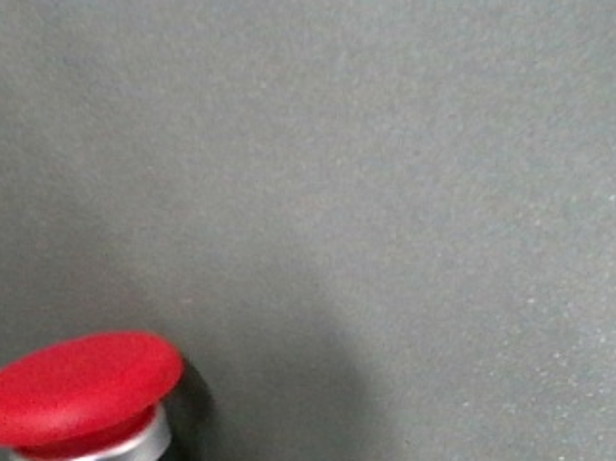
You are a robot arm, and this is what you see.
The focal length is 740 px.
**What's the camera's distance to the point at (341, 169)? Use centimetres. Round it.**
14 centimetres

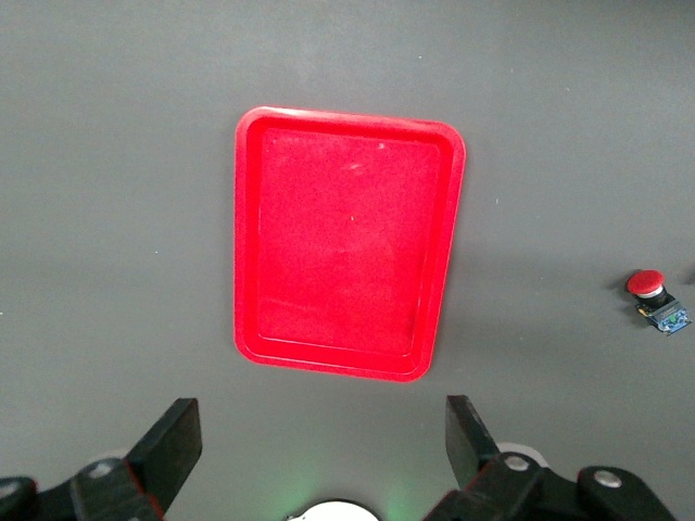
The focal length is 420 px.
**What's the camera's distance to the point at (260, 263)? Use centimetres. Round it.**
56 centimetres

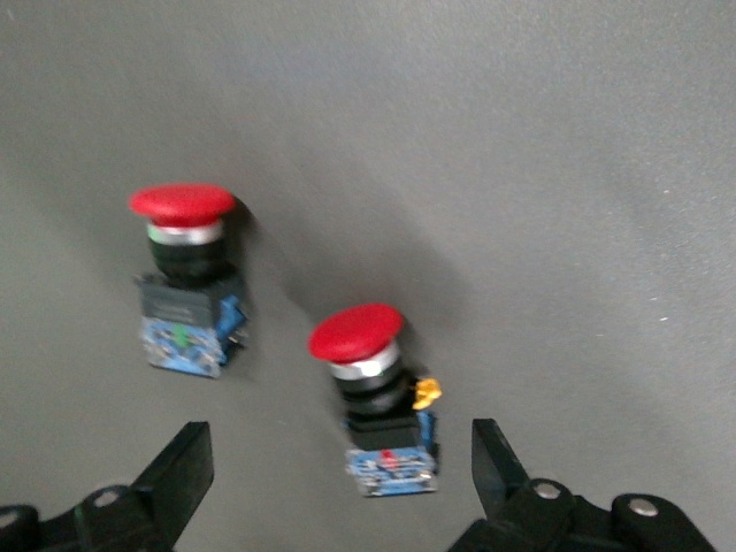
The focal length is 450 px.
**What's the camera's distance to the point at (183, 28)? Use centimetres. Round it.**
18 centimetres

